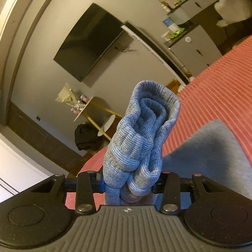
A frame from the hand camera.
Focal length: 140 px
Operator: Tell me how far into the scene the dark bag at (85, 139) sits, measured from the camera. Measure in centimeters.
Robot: I'd say 242 cm.
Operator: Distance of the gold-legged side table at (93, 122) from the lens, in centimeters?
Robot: 221 cm.
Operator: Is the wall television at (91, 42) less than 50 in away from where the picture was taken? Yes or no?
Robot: No
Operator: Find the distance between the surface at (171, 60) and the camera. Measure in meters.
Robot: Approximately 1.61 m.
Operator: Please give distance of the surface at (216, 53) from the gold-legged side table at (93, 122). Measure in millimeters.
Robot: ~1938 mm
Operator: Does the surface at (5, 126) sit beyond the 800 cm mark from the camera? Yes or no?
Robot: No
